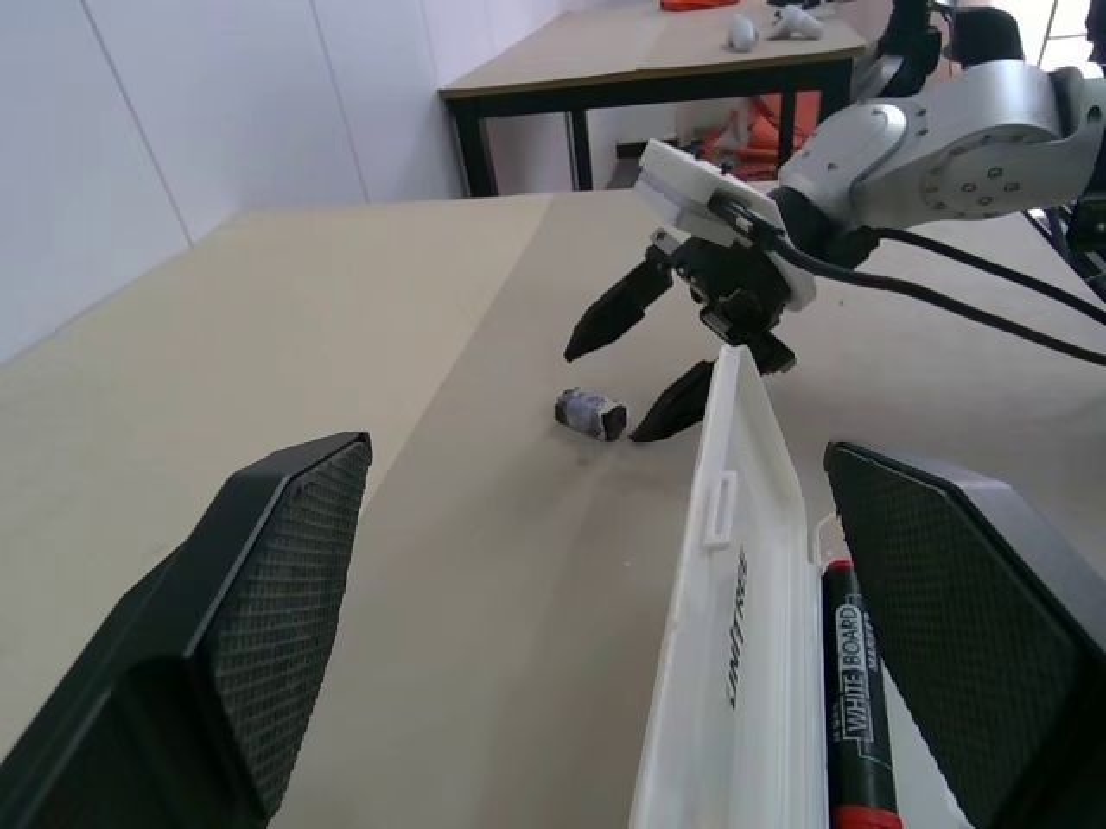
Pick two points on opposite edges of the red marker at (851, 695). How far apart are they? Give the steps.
Actual size ≈ 1.8 cm
Edges: (826, 699), (884, 692)
Apparent size = √((884 - 826)² + (699 - 692)²) = 58 px
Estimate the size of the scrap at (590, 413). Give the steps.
Actual size ≈ 4.0 cm
Edges: (556, 400), (625, 428)
Apparent size = √((625 - 556)² + (428 - 400)²) = 74 px
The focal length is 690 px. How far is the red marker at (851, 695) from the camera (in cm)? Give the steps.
Depth = focal length · actual size / apparent size = 690 · 1.8 / 58 = 21.4 cm
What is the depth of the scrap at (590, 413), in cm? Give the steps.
Depth = focal length · actual size / apparent size = 690 · 4.0 / 74 = 37.3 cm
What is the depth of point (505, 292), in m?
0.527
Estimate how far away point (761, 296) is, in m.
0.326
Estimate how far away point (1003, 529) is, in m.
0.068
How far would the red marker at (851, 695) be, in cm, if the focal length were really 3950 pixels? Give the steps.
Depth = focal length · actual size / apparent size = 3950 · 1.8 / 58 = 122.6 cm
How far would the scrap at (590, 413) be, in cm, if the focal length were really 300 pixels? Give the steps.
Depth = focal length · actual size / apparent size = 300 · 4.0 / 74 = 16.2 cm
